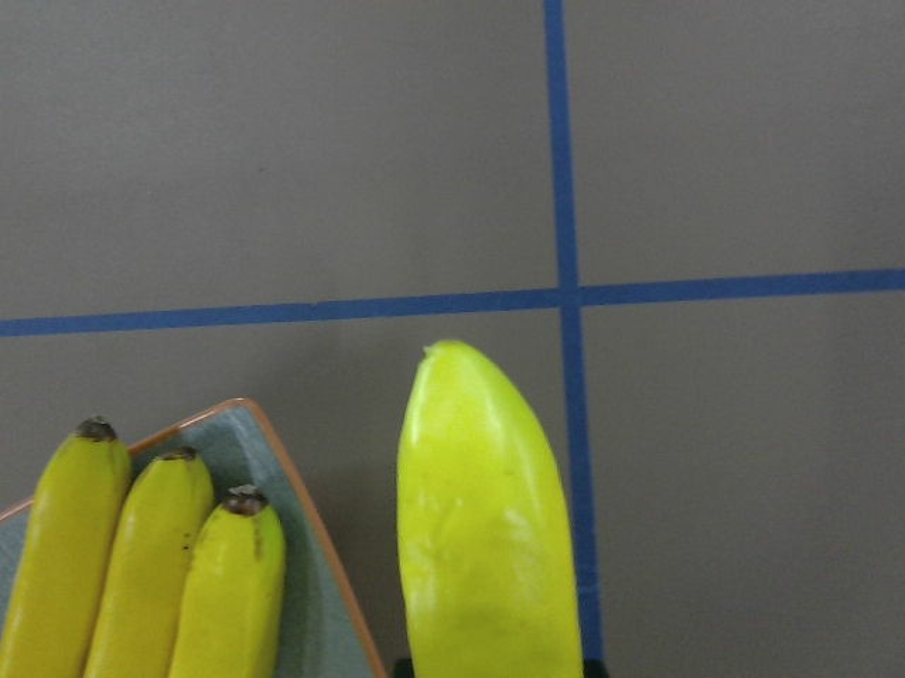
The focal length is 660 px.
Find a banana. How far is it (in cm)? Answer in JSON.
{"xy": [82, 486], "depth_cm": 26.4}
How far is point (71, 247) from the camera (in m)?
0.402
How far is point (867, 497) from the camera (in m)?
0.271
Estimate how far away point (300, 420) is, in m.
0.346
